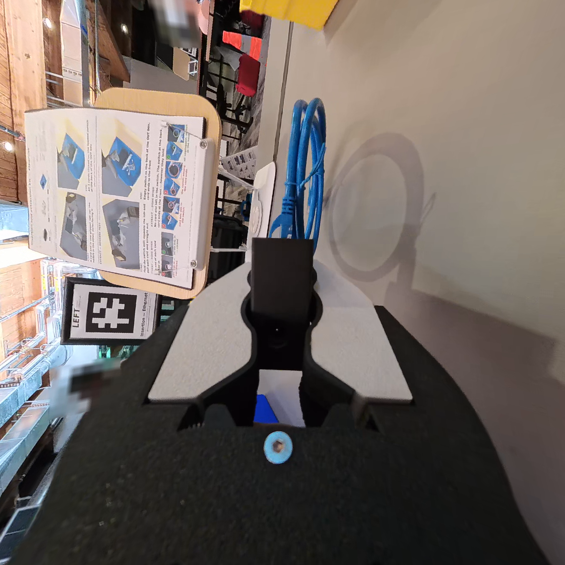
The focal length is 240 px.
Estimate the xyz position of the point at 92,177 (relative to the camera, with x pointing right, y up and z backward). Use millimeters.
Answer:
(-348, 192, -435)

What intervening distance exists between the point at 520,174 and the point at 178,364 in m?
0.164

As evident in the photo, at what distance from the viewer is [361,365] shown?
7.0 centimetres

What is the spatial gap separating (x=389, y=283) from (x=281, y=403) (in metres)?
0.265

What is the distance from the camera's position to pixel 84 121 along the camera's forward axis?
41.9cm

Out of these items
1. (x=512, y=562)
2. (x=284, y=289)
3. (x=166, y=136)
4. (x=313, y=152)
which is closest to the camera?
(x=512, y=562)

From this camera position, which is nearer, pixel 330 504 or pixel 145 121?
pixel 330 504

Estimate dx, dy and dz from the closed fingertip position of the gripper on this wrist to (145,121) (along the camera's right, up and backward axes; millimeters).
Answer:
(-227, 259, -253)

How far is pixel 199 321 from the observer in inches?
3.37

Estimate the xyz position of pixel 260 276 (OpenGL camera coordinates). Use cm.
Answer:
(-0.8, 0.2, -9.0)

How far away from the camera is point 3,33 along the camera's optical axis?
132.45 inches

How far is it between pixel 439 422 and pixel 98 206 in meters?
0.570

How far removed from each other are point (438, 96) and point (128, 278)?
1.696ft

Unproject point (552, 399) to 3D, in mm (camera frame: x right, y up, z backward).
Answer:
(109, -47, -95)

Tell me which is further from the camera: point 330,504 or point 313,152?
point 313,152

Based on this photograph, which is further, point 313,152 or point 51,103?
point 51,103

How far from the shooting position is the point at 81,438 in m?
0.054

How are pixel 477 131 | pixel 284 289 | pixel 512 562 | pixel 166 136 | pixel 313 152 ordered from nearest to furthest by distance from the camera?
pixel 512 562 → pixel 284 289 → pixel 477 131 → pixel 313 152 → pixel 166 136

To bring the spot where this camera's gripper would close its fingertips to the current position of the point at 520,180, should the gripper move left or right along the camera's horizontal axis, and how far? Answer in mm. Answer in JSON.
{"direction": "right", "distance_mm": 111}

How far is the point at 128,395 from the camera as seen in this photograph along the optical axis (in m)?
0.062

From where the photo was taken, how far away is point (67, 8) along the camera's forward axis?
3.704 m

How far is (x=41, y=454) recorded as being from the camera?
437.0 centimetres

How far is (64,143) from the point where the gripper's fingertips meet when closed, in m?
0.563

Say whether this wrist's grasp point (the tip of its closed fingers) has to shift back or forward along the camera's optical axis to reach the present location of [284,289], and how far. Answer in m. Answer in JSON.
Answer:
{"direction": "back", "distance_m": 0.053}

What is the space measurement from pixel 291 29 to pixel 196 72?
14.331 ft

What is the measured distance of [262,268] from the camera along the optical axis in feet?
0.294

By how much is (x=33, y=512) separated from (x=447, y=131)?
20.072 feet
